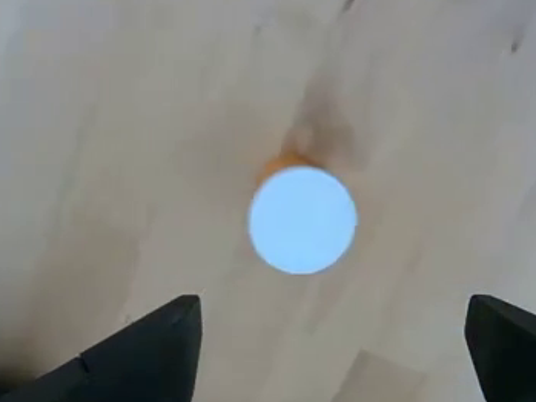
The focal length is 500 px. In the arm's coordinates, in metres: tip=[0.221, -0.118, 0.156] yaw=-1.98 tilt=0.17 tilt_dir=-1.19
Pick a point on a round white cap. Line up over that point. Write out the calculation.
Round white cap: pixel (303, 207)
Going straight down, the gripper lands at: (282, 227)
Offset right in the image ≈ 0.009 m
Offset up in the image ≈ 0.008 m
Image right, in the arm's axes = (cos(yaw), sin(yaw)) = (cos(-1.98), sin(-1.98)) = (-0.398, -0.917)
Image up, in the arm's axes = (-sin(yaw), cos(yaw)) = (0.917, -0.398)
Move = offset right × image right + offset up × image up = 0.009 × (-0.398, -0.917) + 0.008 × (0.917, -0.398) = (0.004, -0.011) m
Target = tip + move = (0.221, -0.118) + (0.004, -0.011) = (0.225, -0.129) m
Length of the move = √(0.004² + (-0.011)²) = 0.012 m
Lined up already (within 0.02 m)? 0.012 < 0.02, so yes
